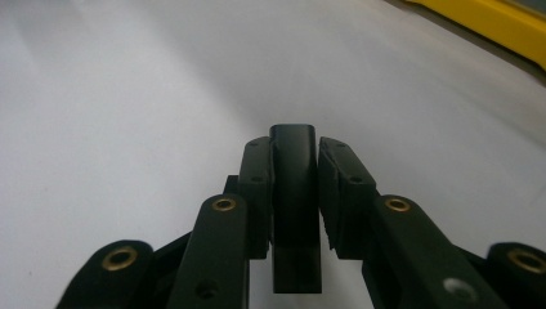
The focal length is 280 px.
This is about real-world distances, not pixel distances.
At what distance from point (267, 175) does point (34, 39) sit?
0.206 m

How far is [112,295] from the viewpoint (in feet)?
0.159

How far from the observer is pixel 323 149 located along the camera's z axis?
9.4cm

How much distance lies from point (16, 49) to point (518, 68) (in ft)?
1.020

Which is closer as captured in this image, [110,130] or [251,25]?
[110,130]

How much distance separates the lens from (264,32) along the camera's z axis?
18.5cm

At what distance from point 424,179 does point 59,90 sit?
20.2 cm

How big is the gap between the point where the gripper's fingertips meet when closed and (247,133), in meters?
0.042

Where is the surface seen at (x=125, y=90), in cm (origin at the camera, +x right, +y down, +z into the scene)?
(-8.4, -3.7, 16.0)

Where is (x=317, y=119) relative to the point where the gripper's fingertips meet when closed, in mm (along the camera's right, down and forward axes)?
(15, -25, 36)

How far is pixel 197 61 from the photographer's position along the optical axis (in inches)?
6.78

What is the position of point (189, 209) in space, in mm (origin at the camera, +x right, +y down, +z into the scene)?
(-37, 24, 124)

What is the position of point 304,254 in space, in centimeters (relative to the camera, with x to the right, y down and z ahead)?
(1.0, 3.1, 8.6)

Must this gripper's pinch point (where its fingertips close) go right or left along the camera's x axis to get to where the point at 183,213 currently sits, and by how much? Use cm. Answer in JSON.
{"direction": "left", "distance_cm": 4.8}

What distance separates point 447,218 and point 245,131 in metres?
0.101

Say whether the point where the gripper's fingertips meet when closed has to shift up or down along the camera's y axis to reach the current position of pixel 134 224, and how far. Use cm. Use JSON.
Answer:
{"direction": "down", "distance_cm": 2.4}

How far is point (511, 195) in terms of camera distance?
0.125 m

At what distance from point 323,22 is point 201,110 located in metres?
0.105

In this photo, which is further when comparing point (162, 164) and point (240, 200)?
point (162, 164)

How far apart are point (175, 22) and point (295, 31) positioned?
0.083 m

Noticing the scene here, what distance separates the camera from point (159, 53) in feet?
0.577

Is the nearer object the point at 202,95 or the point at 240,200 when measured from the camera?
the point at 240,200

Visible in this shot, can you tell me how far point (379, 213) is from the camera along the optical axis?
0.217ft

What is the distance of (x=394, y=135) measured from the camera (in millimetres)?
143

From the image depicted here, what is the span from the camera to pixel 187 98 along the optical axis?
0.514ft

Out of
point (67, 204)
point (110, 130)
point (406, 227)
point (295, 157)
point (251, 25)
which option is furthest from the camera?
point (251, 25)

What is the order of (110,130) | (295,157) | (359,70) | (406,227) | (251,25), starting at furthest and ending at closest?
1. (251,25)
2. (359,70)
3. (110,130)
4. (295,157)
5. (406,227)
